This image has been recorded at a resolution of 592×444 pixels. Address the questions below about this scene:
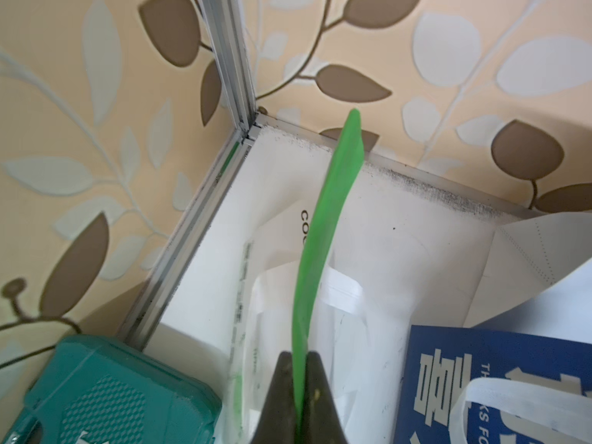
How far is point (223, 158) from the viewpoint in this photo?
0.458 m

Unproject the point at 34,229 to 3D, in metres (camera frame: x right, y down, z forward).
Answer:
(-0.220, 0.006, 0.219)

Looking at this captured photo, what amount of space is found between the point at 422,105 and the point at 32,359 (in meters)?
0.516

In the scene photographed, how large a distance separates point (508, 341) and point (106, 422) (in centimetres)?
37.8

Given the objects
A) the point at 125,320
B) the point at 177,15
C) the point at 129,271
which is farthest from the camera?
the point at 125,320

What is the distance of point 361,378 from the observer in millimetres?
315

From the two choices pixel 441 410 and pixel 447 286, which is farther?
pixel 447 286

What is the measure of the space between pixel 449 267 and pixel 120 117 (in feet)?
1.446

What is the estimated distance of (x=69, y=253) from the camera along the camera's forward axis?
259mm

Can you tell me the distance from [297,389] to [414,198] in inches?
15.19

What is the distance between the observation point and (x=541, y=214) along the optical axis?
407 millimetres

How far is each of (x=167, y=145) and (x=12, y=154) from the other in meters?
0.165

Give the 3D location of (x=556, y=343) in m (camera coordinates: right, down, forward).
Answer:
(0.202, 0.088, 0.195)

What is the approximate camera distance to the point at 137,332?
362 millimetres

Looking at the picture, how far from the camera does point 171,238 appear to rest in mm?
414

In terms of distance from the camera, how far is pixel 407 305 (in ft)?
1.132

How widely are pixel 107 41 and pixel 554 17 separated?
39.4cm

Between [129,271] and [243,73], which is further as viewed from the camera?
[243,73]

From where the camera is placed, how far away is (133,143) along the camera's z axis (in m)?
0.287

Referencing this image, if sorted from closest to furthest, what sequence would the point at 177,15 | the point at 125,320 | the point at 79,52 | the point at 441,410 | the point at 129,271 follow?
the point at 79,52 < the point at 441,410 < the point at 177,15 < the point at 129,271 < the point at 125,320

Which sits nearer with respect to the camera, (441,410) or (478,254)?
(441,410)

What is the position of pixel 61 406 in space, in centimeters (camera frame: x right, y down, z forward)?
(-22.8, 16.9, 25.4)

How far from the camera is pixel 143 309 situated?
38.0 cm
